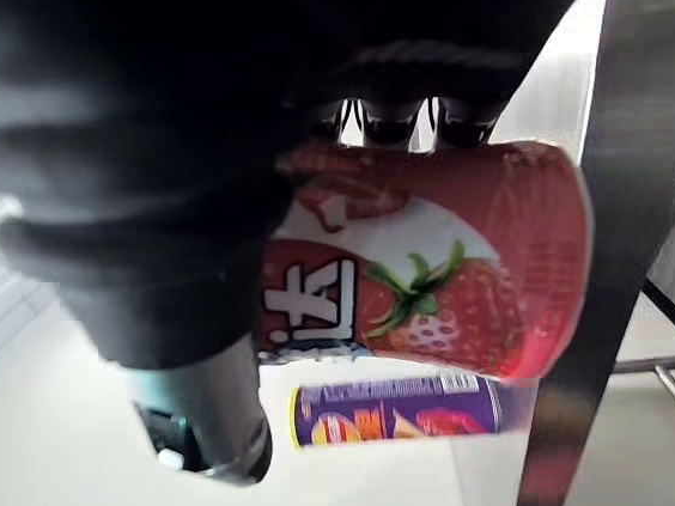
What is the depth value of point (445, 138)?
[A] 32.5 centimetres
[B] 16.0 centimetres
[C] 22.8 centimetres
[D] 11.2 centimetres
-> D
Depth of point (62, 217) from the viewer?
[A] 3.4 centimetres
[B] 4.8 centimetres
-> B
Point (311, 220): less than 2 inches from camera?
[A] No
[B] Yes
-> A
